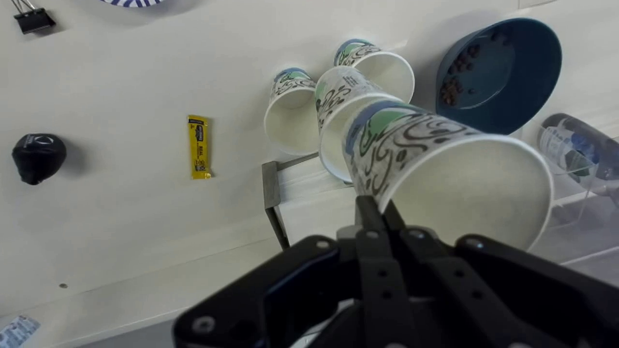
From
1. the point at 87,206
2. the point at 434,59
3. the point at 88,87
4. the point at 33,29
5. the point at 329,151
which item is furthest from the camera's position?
the point at 87,206

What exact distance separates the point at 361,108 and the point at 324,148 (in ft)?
0.135

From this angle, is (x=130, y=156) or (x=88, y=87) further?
(x=130, y=156)

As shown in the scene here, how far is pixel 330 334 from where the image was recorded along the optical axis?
3.36 inches

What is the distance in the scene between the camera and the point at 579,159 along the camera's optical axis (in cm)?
53.7

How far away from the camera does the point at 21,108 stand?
0.462 m

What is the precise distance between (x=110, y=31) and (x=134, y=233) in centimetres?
33.6

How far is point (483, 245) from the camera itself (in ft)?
0.390

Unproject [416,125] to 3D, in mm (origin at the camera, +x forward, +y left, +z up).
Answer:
(171, -50, 25)

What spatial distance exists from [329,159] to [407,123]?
9.4 centimetres

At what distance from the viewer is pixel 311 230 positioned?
1.771 ft

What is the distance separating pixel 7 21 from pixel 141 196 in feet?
0.906

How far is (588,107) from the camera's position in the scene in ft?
1.974

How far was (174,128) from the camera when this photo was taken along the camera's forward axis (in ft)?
1.674

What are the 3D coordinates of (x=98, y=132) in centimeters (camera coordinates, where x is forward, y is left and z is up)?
(49.6, 29.8, 6.3)

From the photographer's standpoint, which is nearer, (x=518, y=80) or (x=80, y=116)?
(x=80, y=116)

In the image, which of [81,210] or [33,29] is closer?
[33,29]

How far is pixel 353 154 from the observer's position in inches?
8.25

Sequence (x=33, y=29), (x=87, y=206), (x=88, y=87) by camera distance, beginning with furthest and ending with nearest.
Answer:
(x=87, y=206), (x=88, y=87), (x=33, y=29)

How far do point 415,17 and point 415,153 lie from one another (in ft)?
1.276

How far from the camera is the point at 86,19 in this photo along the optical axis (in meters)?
0.414

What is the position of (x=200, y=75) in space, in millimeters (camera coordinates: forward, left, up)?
(472, 148, 135)

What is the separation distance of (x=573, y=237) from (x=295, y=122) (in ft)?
1.523
